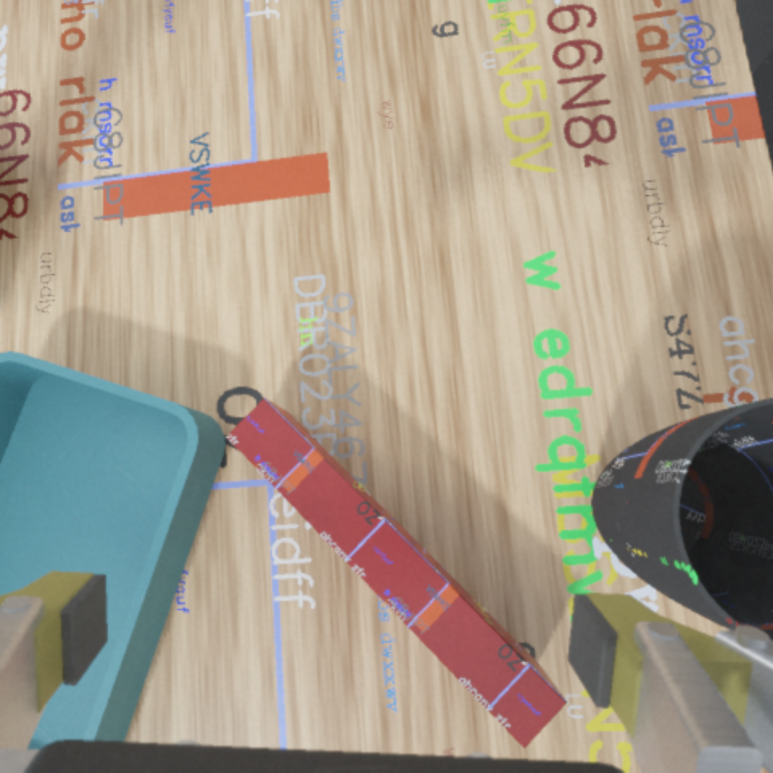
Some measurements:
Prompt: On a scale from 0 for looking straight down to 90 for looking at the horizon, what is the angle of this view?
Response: About 10 degrees

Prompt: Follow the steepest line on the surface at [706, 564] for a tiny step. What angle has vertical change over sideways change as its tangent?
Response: About 78 degrees

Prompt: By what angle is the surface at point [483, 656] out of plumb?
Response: About 90 degrees

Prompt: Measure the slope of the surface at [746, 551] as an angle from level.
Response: About 80 degrees

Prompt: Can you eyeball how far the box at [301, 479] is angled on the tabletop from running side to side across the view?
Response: About 44 degrees

